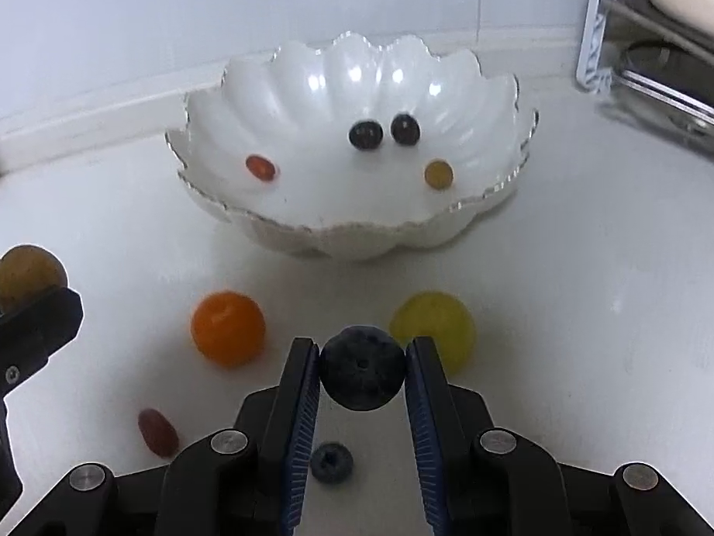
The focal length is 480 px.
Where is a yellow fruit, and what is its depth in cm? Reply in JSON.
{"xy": [430, 314], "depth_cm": 24.7}
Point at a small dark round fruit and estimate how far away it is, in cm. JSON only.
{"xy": [365, 136], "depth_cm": 40.5}
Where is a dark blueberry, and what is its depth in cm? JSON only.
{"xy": [361, 360], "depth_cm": 11.8}
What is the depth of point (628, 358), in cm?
26.0
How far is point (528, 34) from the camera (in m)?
0.51
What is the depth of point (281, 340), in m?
0.29
